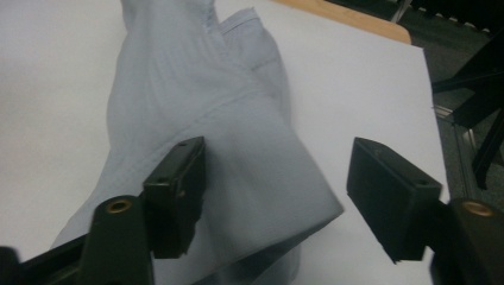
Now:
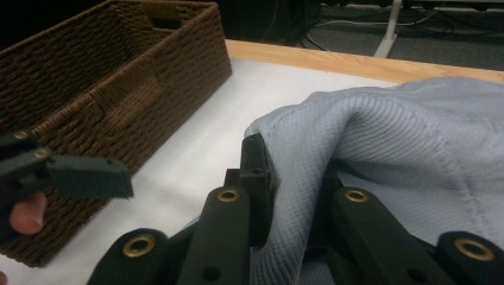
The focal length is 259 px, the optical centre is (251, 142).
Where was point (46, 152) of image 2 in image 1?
moved
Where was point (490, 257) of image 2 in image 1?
on the gripper
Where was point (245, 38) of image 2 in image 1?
out of view
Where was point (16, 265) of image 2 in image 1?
out of view
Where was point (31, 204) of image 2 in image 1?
moved
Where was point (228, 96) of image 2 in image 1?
out of view
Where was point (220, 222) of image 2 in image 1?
on the gripper
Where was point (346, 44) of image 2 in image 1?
out of view
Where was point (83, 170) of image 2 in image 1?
moved
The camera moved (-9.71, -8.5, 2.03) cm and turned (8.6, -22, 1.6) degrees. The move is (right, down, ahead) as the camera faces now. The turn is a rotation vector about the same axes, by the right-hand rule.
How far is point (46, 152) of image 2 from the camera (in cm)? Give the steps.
Same point in image 1: it moved, so can't triangulate
Estimated depth: about 13.6 cm
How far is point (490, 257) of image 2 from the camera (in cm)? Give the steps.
Same point in image 1: it moves with the camera, so can't triangulate
Estimated depth: about 5.3 cm
